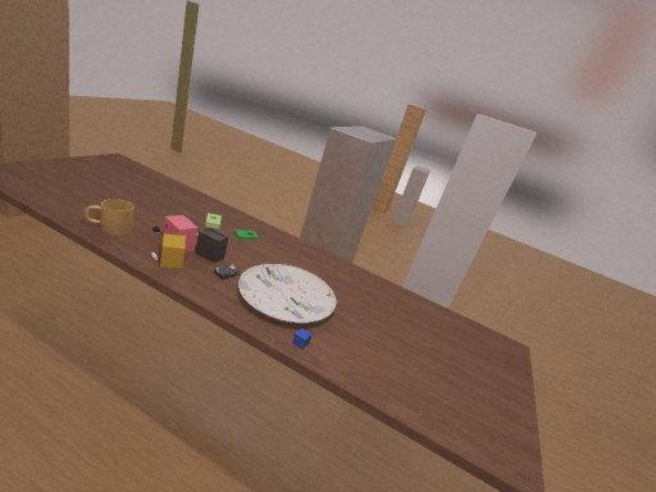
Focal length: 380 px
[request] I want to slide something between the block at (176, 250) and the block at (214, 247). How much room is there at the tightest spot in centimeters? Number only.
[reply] 3.8
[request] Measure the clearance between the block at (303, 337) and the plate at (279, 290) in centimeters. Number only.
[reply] 2.4
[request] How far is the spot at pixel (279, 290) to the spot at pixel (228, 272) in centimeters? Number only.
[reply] 15.4
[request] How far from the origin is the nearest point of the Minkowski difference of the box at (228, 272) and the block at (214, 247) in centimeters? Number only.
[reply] 4.4
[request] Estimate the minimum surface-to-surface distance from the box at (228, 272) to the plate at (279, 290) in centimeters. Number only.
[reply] 2.1
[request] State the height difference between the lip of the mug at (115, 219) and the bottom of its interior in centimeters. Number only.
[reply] 7.4
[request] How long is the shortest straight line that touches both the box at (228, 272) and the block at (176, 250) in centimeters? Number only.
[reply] 8.5
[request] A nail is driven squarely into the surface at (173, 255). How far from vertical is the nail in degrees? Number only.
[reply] 90
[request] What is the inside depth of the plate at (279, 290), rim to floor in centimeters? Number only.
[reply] 2.3
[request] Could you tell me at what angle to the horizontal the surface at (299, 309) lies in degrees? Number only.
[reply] 0
